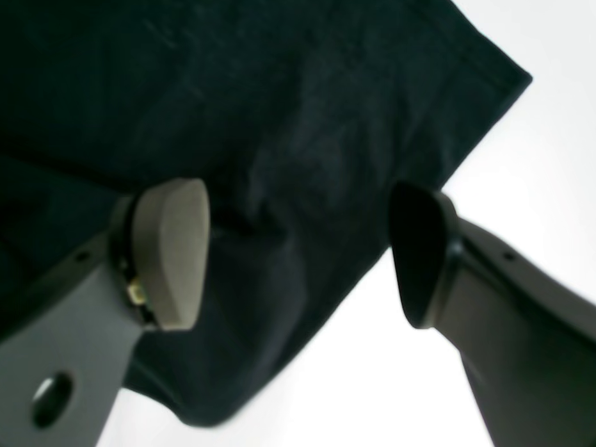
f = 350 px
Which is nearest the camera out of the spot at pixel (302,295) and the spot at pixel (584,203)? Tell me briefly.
The spot at pixel (302,295) is nearer the lens.

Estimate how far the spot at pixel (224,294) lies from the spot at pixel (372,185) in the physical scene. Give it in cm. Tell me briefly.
10.4 cm or so.

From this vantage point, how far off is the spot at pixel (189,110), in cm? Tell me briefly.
The spot at pixel (189,110) sits about 18.5 cm away.

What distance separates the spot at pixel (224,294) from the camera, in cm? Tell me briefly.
Looks like 18.7 cm.

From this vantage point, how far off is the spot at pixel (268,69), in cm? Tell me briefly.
19.3 cm.

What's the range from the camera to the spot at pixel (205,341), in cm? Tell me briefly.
I'd say 18.7 cm.

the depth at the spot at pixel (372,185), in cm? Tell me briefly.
Maybe 20.4 cm.

